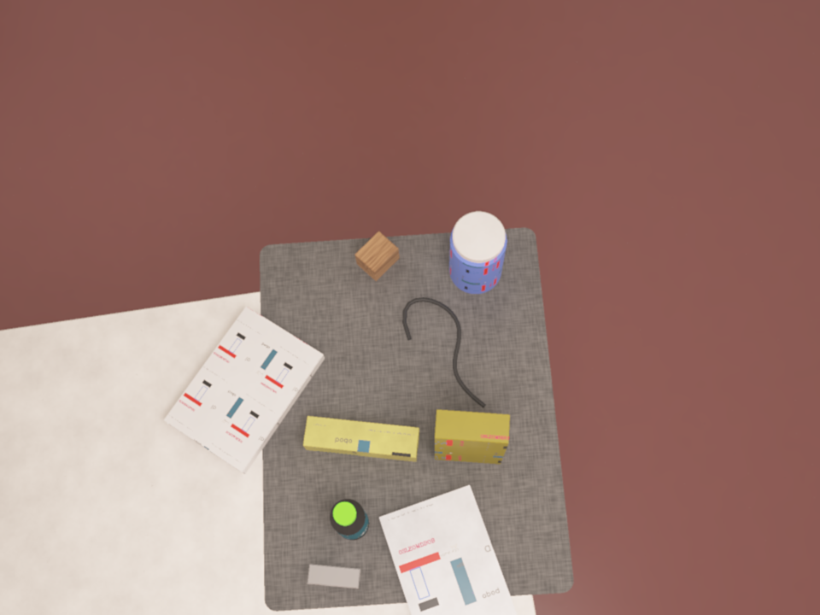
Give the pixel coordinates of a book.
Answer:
(244, 389)

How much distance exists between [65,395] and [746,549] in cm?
156.5

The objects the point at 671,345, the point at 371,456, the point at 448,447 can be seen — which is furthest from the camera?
the point at 671,345

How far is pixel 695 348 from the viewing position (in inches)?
94.14

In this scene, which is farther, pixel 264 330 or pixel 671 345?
pixel 671 345

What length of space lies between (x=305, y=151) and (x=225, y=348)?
120.0 centimetres

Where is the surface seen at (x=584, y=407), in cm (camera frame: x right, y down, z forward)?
(42.5, 24.4, 235.2)

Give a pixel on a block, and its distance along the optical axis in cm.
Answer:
(377,255), 150.5 cm

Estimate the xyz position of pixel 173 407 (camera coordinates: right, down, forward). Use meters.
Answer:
(-0.357, 0.150, 1.462)

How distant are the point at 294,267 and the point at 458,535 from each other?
19.45 inches

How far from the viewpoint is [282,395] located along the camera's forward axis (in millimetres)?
1463

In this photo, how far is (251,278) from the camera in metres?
2.48

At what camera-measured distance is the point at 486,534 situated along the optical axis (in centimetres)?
139.9

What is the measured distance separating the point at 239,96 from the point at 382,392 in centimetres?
142.5

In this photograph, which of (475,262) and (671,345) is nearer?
(475,262)

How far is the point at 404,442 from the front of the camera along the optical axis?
4.654ft

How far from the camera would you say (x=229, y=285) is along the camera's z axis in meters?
2.48

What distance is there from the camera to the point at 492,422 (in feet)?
4.22

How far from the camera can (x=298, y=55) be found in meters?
2.68
